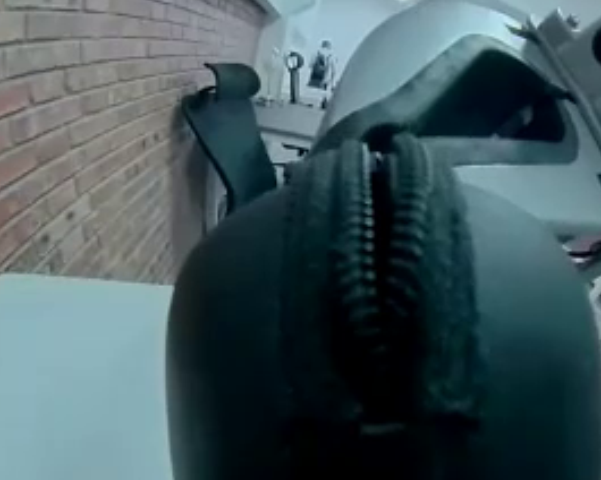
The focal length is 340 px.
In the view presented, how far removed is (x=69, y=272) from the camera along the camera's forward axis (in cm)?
78.0

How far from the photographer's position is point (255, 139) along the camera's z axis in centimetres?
170.2

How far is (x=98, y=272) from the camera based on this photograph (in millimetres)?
929

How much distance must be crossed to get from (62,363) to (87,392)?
0.221ft

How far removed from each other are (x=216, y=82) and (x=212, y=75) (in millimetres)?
487

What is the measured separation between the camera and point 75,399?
1.174 ft

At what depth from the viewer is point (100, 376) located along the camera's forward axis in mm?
392

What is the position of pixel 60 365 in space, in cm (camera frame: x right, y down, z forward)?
(-32.0, 13.9, 39.8)

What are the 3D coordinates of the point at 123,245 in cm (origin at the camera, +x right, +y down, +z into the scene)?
(-55.2, -0.4, 108.0)

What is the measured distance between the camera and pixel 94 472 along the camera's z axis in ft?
0.926

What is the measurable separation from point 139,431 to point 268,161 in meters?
1.573

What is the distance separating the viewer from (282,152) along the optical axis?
3046 mm

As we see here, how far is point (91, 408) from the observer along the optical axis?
0.350 m

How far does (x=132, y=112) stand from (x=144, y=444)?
98.3 cm

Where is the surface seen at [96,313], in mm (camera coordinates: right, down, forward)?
(-310, 93, 493)

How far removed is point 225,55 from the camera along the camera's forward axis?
1.926m

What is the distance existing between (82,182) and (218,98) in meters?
0.724
